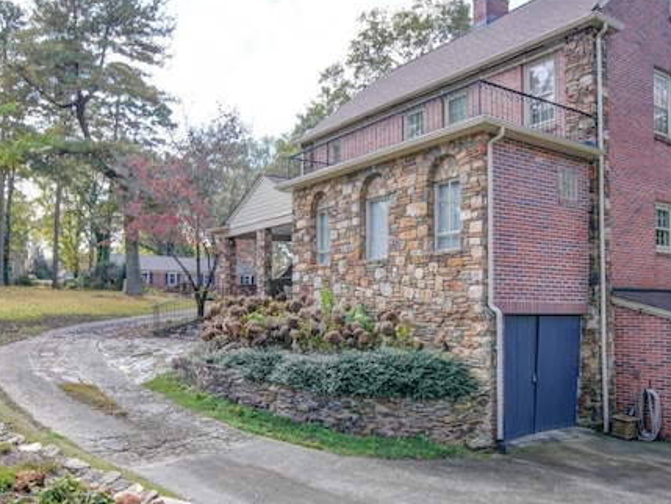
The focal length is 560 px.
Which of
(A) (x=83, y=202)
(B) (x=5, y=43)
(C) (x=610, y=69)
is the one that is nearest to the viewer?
(C) (x=610, y=69)

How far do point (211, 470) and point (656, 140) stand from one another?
10.6 m

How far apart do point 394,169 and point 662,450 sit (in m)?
6.67

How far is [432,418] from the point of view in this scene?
859 centimetres

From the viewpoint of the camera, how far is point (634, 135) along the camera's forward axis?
11087 mm

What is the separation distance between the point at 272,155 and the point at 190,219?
26.2m

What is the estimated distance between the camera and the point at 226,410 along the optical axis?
9.94m

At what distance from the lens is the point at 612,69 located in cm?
1083

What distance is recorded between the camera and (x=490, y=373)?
8519 mm

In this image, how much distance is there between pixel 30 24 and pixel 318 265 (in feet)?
80.7

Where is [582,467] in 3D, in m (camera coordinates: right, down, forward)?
(3.52, 3.06, 7.68)

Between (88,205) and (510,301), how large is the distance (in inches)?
1375

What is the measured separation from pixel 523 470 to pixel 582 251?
460cm

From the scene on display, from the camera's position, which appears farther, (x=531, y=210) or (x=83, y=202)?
(x=83, y=202)

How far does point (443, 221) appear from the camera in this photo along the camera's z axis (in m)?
9.93

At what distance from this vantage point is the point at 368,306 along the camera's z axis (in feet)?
36.2

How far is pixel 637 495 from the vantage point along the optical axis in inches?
258

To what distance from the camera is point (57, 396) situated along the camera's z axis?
1003 centimetres

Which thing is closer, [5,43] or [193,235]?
[193,235]

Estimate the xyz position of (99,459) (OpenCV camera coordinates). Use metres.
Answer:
(-3.03, 2.66, 6.99)

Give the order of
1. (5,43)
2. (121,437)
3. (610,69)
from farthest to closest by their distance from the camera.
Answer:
1. (5,43)
2. (610,69)
3. (121,437)

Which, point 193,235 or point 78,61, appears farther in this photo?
point 78,61

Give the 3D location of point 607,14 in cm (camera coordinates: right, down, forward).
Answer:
(519, -449, 1090)
